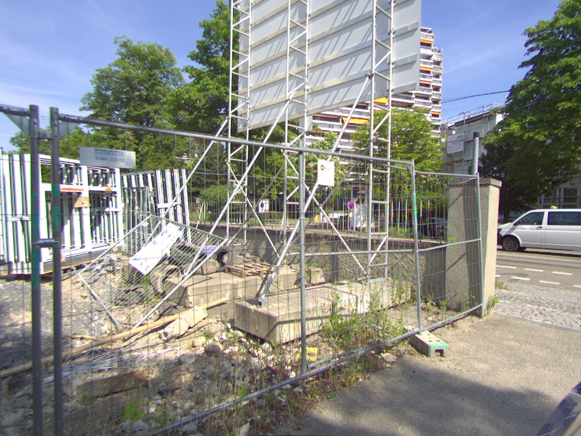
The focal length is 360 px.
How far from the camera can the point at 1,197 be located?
6.73 metres

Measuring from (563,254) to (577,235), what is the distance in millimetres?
893

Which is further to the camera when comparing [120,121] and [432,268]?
[432,268]

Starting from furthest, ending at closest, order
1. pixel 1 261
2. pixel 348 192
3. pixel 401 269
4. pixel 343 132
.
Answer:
pixel 348 192, pixel 1 261, pixel 401 269, pixel 343 132

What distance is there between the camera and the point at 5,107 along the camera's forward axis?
178cm

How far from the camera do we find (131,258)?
21.8 feet

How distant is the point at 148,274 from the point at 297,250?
10.5 ft

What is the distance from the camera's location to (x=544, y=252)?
15603 mm

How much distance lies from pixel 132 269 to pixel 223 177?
194 feet

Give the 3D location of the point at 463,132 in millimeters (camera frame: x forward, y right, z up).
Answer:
(38910, 18791, 8858)

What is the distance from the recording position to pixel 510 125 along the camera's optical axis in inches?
875

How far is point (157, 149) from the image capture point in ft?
74.1

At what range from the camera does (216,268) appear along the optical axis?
263 inches

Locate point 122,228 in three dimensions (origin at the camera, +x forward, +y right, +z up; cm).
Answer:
(1114, -518, -31)

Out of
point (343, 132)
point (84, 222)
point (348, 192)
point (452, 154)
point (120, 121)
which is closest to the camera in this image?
point (120, 121)

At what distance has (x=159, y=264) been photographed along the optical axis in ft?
19.9

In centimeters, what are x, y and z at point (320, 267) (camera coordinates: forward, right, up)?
(731, 60, -96)

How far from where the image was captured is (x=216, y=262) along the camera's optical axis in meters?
6.69

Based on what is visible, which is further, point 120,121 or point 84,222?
point 84,222

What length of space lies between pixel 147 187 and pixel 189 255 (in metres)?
4.21

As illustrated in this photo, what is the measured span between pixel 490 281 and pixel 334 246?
174 inches

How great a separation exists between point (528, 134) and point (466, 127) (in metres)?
22.6

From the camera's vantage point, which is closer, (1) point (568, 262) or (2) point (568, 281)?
(2) point (568, 281)
